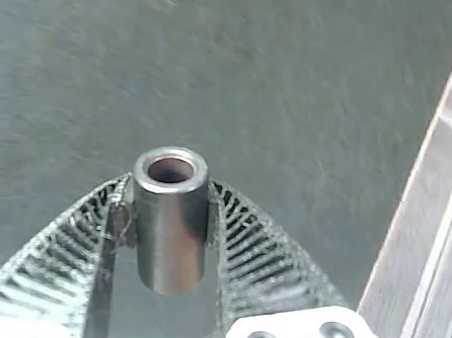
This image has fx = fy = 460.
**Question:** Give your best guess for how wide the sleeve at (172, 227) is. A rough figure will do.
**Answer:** About 2 cm.

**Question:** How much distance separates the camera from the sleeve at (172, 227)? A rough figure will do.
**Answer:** 12 cm, roughly.

